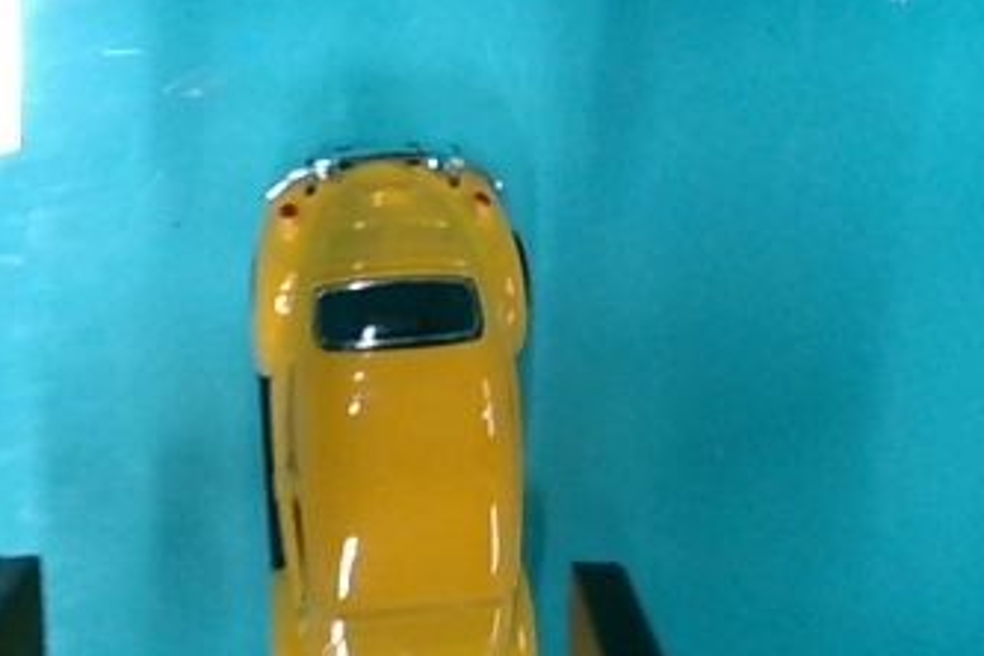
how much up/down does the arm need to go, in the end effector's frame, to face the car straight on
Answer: The up/down offset of the car from the tool axis, in the end effector's frame, is 0.8 inches up.
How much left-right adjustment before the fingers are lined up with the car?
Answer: Relative to the jaws, the side-to-side position of the car is 0.5 inches right.
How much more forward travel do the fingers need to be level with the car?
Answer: In the pointing direction, the distance still to close between the jaws and the car is 0.3 inches.
